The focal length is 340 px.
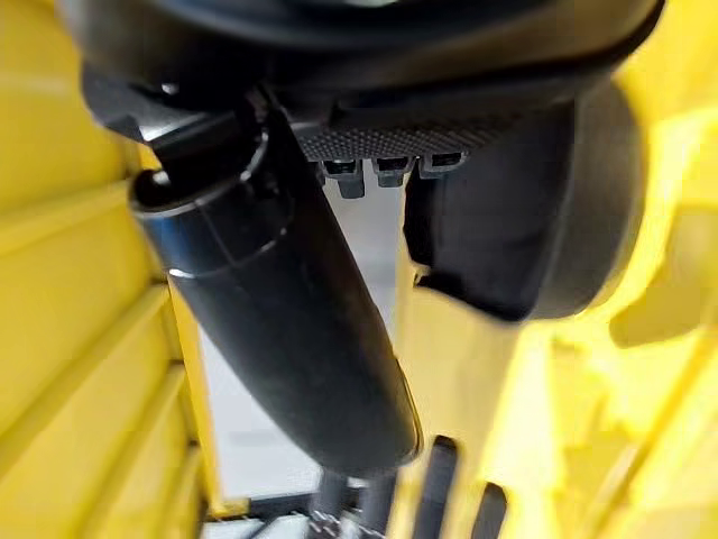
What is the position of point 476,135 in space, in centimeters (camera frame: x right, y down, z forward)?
(2.5, -3.1, 7.2)

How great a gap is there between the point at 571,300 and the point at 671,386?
4.5 cm

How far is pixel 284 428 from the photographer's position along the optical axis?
0.294 ft

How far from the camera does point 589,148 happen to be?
0.130 m

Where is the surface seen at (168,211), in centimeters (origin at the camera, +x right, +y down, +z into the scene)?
(-3.0, -1.1, 5.5)

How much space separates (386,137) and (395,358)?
5.7 cm

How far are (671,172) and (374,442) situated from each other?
0.129 m

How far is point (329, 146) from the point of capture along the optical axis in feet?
0.259

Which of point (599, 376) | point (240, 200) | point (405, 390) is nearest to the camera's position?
point (240, 200)

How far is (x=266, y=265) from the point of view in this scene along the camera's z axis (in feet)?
0.197

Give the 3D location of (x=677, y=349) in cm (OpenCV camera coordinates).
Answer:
(11.5, 2.5, 12.2)

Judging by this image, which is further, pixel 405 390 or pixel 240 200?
pixel 405 390

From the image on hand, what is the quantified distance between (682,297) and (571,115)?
79mm

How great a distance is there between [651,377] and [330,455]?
0.406 feet

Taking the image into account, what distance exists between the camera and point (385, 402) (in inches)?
3.41

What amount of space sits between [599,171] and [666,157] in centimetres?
2.0

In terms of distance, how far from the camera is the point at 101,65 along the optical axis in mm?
49

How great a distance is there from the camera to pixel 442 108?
62 millimetres

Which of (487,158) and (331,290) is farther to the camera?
(487,158)

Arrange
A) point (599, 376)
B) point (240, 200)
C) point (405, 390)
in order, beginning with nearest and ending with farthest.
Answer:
point (240, 200) < point (405, 390) < point (599, 376)

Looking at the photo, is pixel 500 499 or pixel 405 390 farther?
pixel 500 499

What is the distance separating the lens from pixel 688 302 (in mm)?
119

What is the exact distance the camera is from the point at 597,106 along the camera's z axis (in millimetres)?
131
